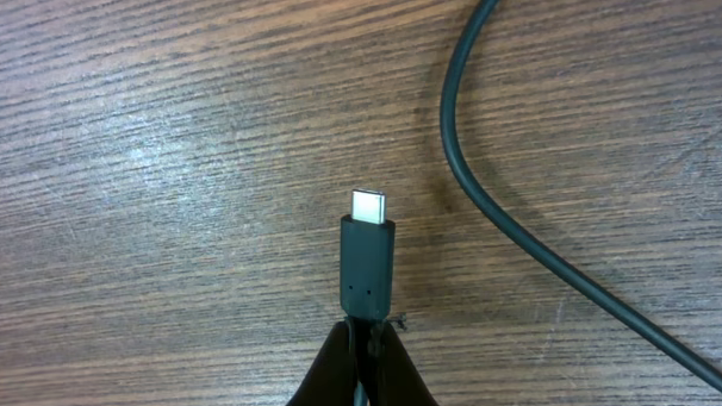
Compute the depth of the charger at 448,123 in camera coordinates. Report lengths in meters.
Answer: 0.099
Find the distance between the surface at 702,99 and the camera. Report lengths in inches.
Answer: 3.6
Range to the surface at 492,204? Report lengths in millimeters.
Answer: 100
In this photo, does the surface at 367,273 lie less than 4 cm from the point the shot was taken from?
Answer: No
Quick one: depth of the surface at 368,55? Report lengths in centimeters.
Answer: 10.3
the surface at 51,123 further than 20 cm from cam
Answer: No
